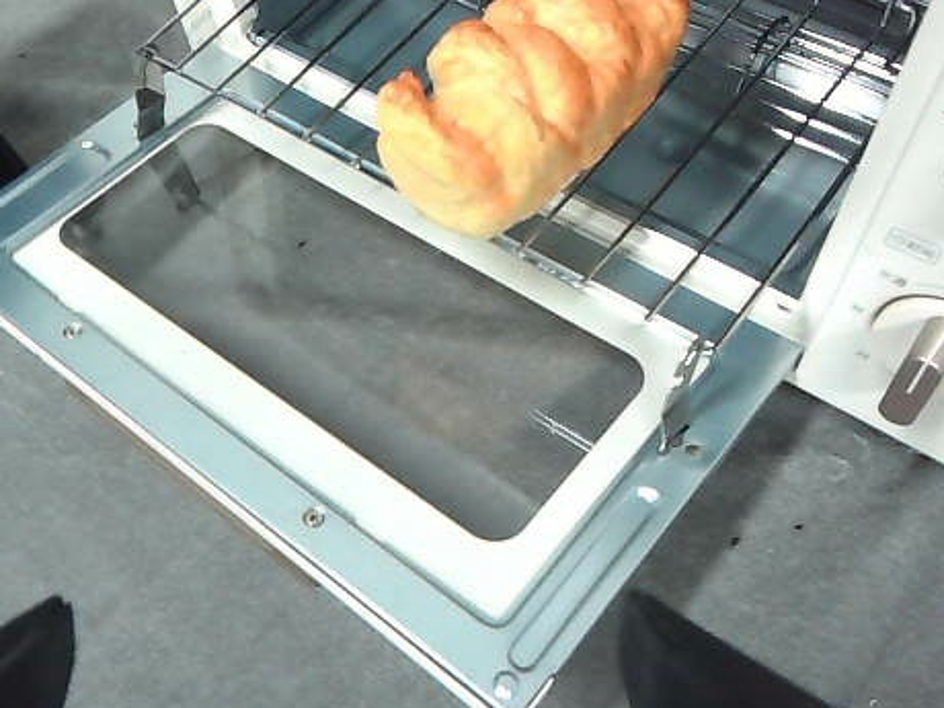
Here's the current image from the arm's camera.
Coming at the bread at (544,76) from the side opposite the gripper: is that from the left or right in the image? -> Right.
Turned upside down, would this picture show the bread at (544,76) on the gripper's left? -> Yes.
